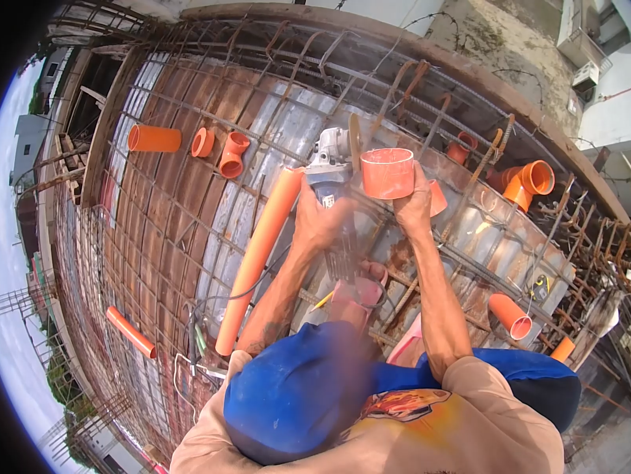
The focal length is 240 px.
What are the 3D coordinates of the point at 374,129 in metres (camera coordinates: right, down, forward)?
(0.128, -0.244, 0.500)

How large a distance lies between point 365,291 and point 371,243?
11.6 centimetres

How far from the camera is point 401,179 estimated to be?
1.070ft

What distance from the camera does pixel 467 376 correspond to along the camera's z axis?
0.233 metres

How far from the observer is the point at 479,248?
1.664 feet

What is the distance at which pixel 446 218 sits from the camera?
1.659 ft

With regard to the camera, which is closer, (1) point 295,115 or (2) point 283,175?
(2) point 283,175

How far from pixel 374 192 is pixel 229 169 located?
1.542 feet

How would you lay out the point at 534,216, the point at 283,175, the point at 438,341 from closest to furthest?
the point at 438,341, the point at 283,175, the point at 534,216

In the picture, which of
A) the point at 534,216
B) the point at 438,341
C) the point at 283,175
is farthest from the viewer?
the point at 534,216

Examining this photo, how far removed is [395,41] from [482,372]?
69.7cm

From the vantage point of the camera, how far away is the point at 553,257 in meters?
0.435

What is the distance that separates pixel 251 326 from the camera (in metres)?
0.344

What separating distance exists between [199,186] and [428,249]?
0.709m

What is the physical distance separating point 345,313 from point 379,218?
0.762 feet

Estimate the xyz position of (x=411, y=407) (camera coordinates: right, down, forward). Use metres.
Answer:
(0.102, 0.194, 0.210)

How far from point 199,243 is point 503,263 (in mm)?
915

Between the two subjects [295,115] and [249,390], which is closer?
[249,390]

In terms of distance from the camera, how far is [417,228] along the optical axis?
0.353m

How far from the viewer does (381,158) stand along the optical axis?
1.240ft

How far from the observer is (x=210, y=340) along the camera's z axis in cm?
83.3

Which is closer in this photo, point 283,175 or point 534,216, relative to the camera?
point 283,175

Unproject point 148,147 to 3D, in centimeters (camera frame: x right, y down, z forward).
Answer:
(-56.9, -29.3, 62.8)
